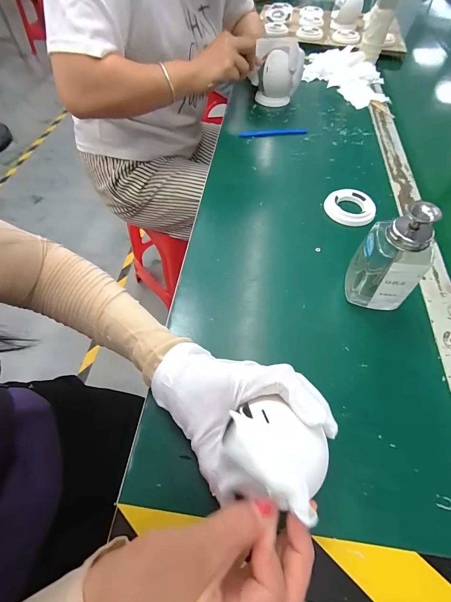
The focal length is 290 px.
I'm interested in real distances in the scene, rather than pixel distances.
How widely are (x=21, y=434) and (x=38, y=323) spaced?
3.215 ft

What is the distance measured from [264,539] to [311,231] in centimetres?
35.6

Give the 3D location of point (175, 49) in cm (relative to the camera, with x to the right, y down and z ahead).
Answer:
(-9.8, -49.8, 57.8)

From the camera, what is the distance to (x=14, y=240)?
0.896ft

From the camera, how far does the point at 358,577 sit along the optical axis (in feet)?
0.700

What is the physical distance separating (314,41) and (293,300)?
2.931 ft

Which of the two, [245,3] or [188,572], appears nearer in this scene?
[188,572]

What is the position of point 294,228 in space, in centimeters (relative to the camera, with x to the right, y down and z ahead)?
(9.9, -10.3, 41.4)

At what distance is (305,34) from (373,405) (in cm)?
102.9

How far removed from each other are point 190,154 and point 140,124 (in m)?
0.154

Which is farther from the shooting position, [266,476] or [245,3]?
[245,3]

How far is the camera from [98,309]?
286 millimetres

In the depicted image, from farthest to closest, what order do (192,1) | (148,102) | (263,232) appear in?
(192,1), (148,102), (263,232)

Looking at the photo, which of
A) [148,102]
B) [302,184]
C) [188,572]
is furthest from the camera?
[148,102]

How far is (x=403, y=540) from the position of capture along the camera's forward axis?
0.740 feet

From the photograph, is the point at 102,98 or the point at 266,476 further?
the point at 102,98

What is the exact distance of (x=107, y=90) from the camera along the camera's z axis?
0.477 metres

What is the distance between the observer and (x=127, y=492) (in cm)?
24.1

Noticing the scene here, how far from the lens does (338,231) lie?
0.412 m

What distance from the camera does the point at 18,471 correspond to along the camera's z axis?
0.987ft

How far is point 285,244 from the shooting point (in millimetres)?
399

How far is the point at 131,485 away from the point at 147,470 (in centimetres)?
1.5

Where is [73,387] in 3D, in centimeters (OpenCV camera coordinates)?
(-25.4, 14.4, 48.7)
